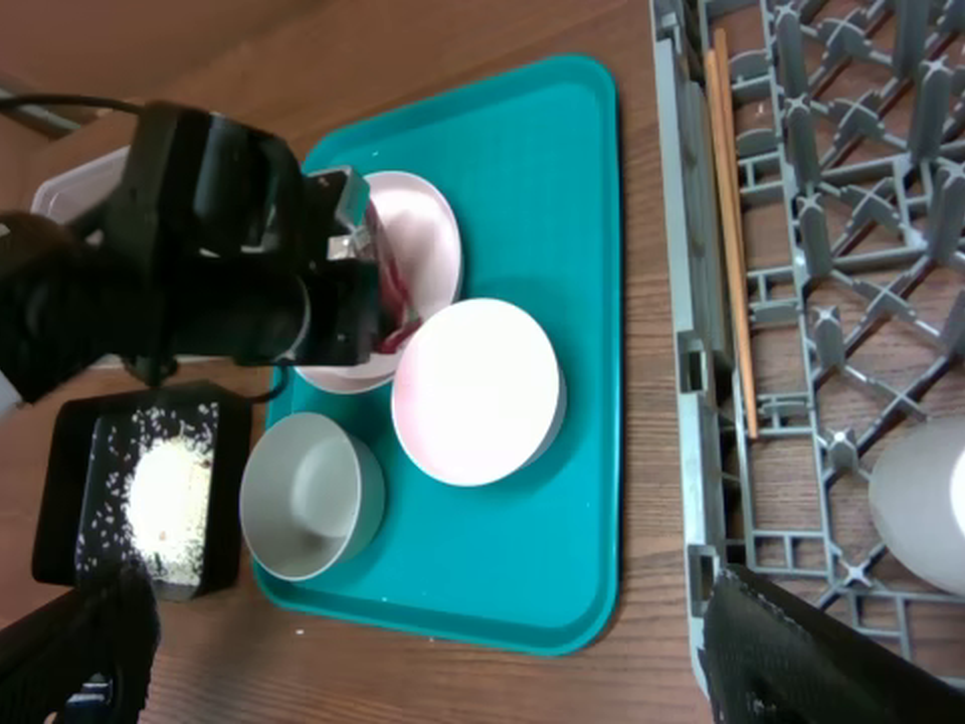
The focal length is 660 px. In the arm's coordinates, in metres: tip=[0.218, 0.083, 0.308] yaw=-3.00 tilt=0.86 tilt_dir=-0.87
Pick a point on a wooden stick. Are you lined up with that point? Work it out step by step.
Wooden stick: pixel (722, 143)
Where the gripper would land if lowered straight down: (700, 561)
Error right in the image ≈ 0.022 m
Error up in the image ≈ 0.234 m
Image right, in the arm's axes = (cos(yaw), sin(yaw)) = (cos(-3.00), sin(-3.00)) = (-0.990, -0.141)
Image up, in the arm's axes = (-sin(yaw), cos(yaw)) = (0.141, -0.990)
Move = error right * image right + error up * image up = 0.022 * (-0.990, -0.141) + 0.234 * (0.141, -0.990) = (0.011, -0.235) m
New position = tip + move = (0.218, 0.083) + (0.011, -0.235) = (0.229, -0.152) m
Length of the move = sqrt(0.011^2 + (-0.235)^2) = 0.235 m
Lined up (within 0.02 m)? 0.235 >= 0.02, so no
